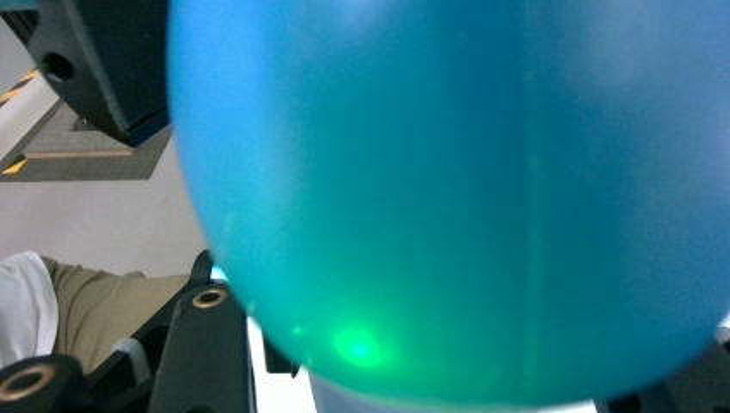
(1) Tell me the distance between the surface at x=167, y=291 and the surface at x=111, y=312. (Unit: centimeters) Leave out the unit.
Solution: 5.3
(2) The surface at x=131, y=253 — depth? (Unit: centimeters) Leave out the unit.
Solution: 88.2
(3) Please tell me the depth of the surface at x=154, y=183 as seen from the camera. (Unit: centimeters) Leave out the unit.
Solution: 103.1
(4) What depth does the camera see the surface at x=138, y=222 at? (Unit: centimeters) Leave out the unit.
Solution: 94.1
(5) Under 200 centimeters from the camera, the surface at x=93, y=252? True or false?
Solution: True
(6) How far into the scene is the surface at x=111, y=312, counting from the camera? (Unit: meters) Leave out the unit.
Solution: 0.371
